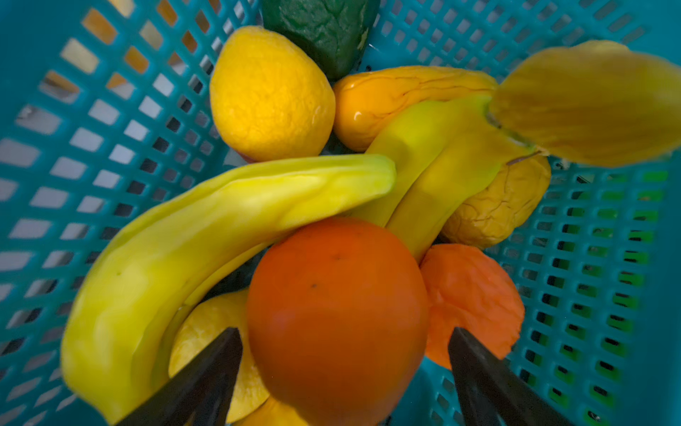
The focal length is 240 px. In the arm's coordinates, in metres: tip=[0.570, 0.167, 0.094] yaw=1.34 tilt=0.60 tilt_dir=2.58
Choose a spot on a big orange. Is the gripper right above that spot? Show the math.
Big orange: pixel (337, 306)
Where the gripper would land: (341, 341)
Offset right in the picture: about -0.005 m
Offset up in the picture: about 0.018 m
Picture right, in the arm's axes = (cos(yaw), sin(yaw)) = (cos(1.34), sin(1.34)) = (0.229, 0.973)
Picture up, in the arm's axes = (-sin(yaw), cos(yaw)) = (-0.973, 0.229)
Move = offset right * picture right + offset up * picture up = -0.005 * (0.229, 0.973) + 0.018 * (-0.973, 0.229) = (-0.019, -0.001) m
Goal = tip + move = (0.570, 0.167) + (-0.019, -0.001) = (0.551, 0.166) m
Distance to move = sqrt((-0.019)^2 + (-0.001)^2) = 0.019 m
Lined up (within 0.02 m)? 0.019 < 0.02, so yes
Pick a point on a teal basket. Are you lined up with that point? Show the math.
Teal basket: pixel (110, 139)
Where the gripper would land: (341, 341)
Offset right in the picture: about -0.086 m
Offset up in the picture: about 0.072 m
Picture right, in the arm's axes = (cos(yaw), sin(yaw)) = (cos(1.34), sin(1.34)) = (0.229, 0.973)
Picture up, in the arm's axes = (-sin(yaw), cos(yaw)) = (-0.973, 0.229)
Move = offset right * picture right + offset up * picture up = -0.086 * (0.229, 0.973) + 0.072 * (-0.973, 0.229) = (-0.090, -0.067) m
Goal = tip + move = (0.570, 0.167) + (-0.090, -0.067) = (0.480, 0.100) m
Distance to move = sqrt((-0.090)^2 + (-0.067)^2) = 0.112 m
Lined up (within 0.02 m)? 0.112 >= 0.02, so no
